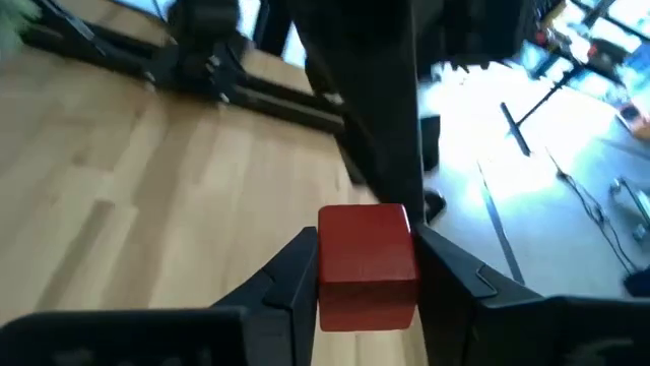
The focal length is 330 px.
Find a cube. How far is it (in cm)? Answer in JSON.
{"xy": [368, 266], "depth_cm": 9.0}
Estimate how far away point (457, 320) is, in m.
0.068
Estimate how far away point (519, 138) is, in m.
3.080
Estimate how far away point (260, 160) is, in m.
0.500
